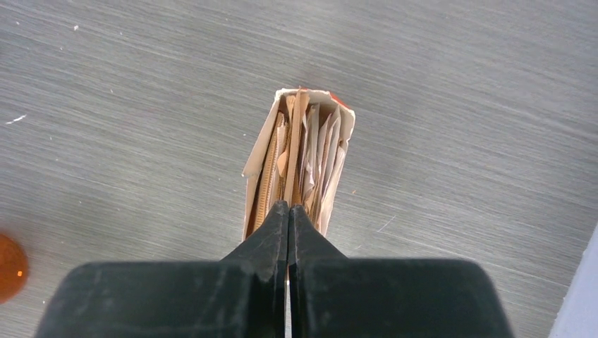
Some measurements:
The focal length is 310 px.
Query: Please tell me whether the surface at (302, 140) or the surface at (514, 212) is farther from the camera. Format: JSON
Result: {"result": "surface at (514, 212)"}
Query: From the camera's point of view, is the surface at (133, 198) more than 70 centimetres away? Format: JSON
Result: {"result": false}
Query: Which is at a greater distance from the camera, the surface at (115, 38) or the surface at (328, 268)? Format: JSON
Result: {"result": "surface at (115, 38)"}
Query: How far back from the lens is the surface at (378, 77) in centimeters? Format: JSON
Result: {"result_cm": 33.8}
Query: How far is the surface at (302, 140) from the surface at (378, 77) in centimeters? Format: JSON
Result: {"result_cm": 17.6}
